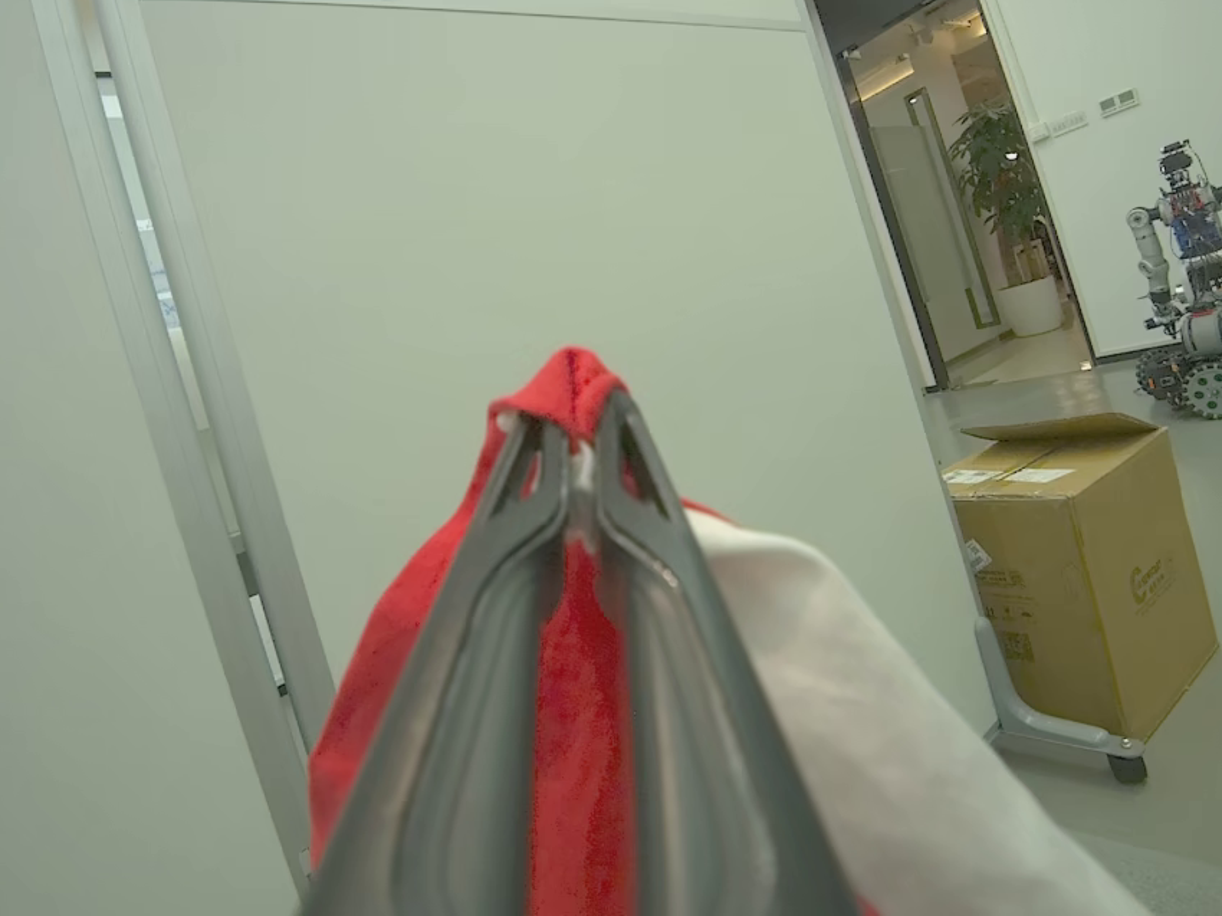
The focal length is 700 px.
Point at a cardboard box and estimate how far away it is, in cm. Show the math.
Pixel: (1066, 493)
Endpoints: (1048, 422), (1124, 735)
Span in the image = √((1124 - 1048)² + (735 - 422)²) = 322 px
Real span ≈ 44.9 cm
Depth = focal length × real span / span in the image = 700 × 44.9 / 322 = 97.6 cm
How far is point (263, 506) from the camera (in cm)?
53.2
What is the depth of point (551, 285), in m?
0.703
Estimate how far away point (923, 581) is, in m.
0.941
